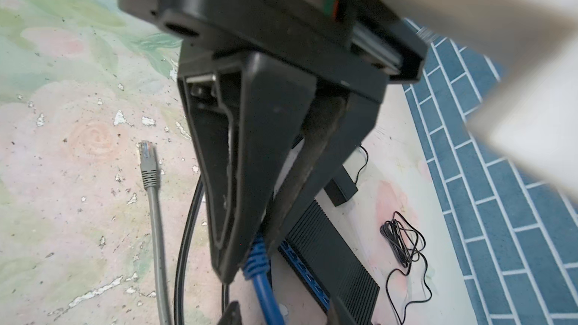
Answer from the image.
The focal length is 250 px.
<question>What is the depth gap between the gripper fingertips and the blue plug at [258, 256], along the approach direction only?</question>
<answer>about 9 mm</answer>
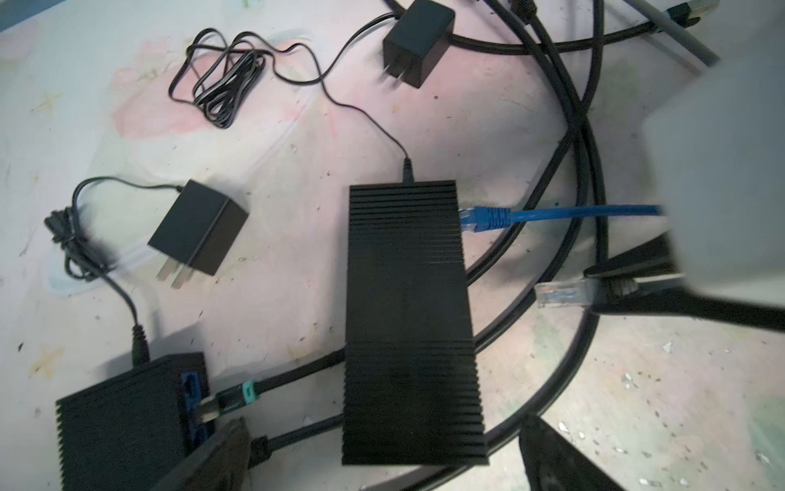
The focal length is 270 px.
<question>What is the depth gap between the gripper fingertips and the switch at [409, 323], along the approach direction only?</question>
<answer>about 55 mm</answer>
